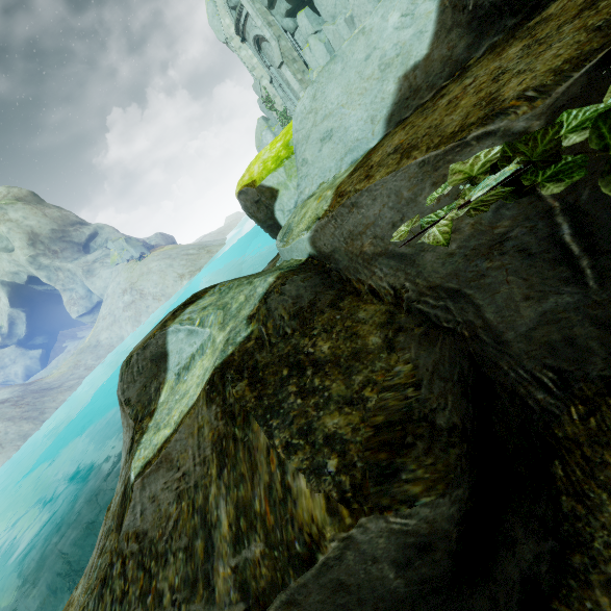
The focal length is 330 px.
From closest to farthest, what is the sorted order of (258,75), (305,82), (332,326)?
1. (332,326)
2. (305,82)
3. (258,75)

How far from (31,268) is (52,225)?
7.43 meters

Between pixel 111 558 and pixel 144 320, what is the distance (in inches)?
1714

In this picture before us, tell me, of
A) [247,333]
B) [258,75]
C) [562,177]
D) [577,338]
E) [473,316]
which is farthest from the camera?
[258,75]

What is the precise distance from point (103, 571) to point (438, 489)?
215 cm

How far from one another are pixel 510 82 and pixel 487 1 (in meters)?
0.98

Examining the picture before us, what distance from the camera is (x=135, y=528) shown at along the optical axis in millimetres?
2064

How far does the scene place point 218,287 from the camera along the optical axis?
3.58m

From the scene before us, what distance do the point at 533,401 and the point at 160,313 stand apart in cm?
4390

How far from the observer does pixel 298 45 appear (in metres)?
29.0

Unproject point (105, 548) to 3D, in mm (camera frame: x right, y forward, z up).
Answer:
(-1338, 2243, -1620)

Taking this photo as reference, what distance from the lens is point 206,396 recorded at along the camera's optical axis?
7.32ft

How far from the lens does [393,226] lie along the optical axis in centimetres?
201

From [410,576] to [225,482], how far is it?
39.5 inches

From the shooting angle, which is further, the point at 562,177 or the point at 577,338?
the point at 577,338

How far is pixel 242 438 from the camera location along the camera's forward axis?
1.87m

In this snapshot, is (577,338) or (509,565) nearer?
(509,565)

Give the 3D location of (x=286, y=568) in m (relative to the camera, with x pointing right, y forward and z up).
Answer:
(-0.08, 1.35, -1.05)

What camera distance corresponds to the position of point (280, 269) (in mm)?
3029

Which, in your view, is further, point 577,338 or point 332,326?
point 332,326

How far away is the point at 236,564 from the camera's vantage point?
1536mm

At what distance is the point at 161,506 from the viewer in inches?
80.2

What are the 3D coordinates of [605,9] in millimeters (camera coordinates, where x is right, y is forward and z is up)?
(1280, 1415, 1264)
